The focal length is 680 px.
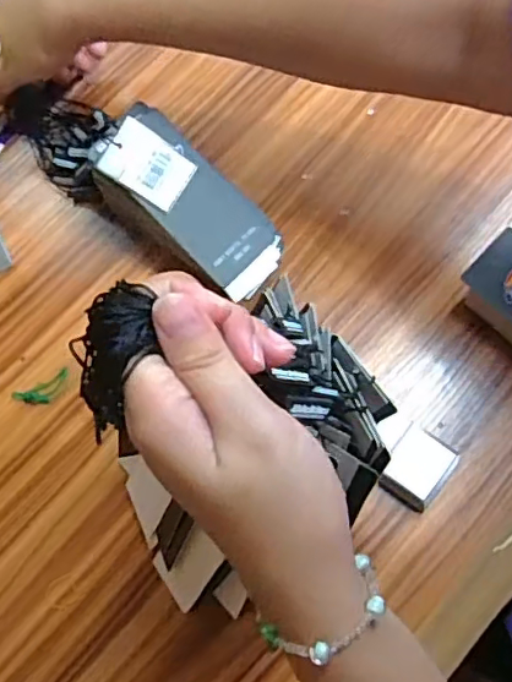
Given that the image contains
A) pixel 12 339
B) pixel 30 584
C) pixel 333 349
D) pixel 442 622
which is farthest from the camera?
pixel 12 339

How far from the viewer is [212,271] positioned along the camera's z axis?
0.435m

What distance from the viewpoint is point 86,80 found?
548mm

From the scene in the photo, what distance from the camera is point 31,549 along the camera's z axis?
421mm

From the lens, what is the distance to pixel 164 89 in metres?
0.541

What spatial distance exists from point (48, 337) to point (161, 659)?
221mm

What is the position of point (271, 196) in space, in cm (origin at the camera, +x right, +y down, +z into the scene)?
(1.2, -10.1, 49.9)

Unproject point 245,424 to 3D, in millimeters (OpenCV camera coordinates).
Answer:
(-3, 26, 207)

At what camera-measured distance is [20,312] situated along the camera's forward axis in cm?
47.8

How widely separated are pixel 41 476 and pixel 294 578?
26.9 cm

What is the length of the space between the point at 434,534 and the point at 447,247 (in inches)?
7.76

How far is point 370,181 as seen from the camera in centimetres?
49.8

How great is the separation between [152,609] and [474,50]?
0.349 meters

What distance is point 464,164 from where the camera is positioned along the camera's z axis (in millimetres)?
491

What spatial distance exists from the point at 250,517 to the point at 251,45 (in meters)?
0.273

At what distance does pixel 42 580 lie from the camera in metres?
0.413

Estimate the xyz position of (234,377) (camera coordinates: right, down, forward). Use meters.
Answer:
(-0.006, 0.012, 0.214)

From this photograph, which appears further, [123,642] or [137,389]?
[123,642]

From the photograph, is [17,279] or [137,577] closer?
[137,577]

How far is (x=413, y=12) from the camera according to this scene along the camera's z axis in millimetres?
329

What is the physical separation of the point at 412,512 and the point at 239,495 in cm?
23.1

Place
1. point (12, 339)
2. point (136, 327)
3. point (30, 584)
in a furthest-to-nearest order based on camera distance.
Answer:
point (12, 339)
point (30, 584)
point (136, 327)

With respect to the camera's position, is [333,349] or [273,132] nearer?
[333,349]
